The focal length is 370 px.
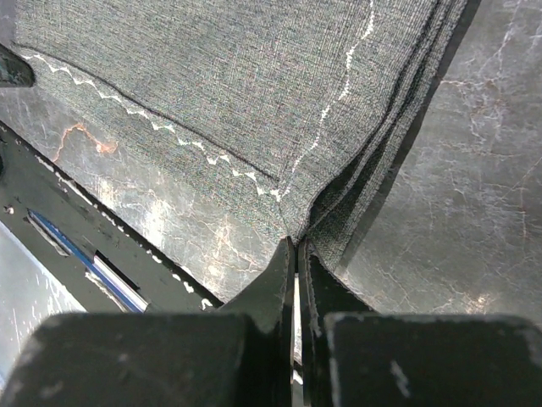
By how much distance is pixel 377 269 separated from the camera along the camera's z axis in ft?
0.511

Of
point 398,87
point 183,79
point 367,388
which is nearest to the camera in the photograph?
point 367,388

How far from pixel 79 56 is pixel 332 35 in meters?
0.172

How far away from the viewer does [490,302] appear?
0.130 metres

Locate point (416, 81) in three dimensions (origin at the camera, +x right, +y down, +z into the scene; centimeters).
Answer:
(5.2, -4.3, 12.6)

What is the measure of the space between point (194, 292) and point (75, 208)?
139 mm

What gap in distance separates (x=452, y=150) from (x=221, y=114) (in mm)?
108

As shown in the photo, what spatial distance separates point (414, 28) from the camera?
0.397ft

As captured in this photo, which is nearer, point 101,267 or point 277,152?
point 277,152

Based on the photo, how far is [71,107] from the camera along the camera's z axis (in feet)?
0.854

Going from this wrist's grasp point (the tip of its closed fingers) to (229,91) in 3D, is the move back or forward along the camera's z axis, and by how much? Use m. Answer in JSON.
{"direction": "forward", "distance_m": 0.026}

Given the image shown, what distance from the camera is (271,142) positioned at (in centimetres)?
17.0

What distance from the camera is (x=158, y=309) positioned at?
275mm

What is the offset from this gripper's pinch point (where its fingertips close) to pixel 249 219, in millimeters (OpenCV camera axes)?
(-22, -9, 44)

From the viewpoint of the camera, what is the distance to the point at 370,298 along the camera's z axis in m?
0.162

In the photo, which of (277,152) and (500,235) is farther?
(277,152)

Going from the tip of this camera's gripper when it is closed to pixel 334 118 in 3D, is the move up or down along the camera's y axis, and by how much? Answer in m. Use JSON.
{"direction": "up", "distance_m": 0.052}

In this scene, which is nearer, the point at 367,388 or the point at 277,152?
the point at 367,388

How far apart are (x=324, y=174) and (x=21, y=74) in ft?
0.691

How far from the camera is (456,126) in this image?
0.122 meters

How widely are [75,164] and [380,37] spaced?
252 mm

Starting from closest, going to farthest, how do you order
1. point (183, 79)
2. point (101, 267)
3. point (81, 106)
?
point (183, 79) < point (81, 106) < point (101, 267)

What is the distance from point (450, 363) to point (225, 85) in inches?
6.54

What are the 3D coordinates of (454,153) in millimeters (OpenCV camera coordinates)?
(65, -18, 125)

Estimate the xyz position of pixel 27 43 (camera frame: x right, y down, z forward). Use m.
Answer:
(-0.167, -0.110, 0.267)

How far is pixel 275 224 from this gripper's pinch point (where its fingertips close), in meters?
0.035

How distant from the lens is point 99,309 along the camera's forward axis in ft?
1.072
